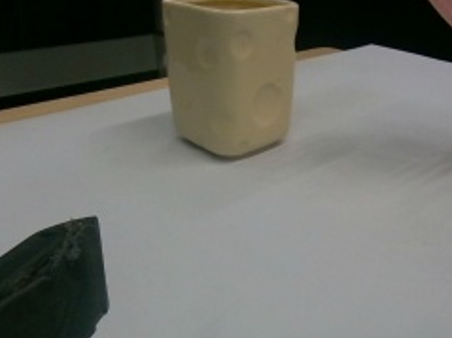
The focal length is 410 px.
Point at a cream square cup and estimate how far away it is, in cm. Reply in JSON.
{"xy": [231, 31], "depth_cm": 27.1}
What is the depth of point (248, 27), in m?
0.28
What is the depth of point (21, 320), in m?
0.06
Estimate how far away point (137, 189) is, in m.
0.29
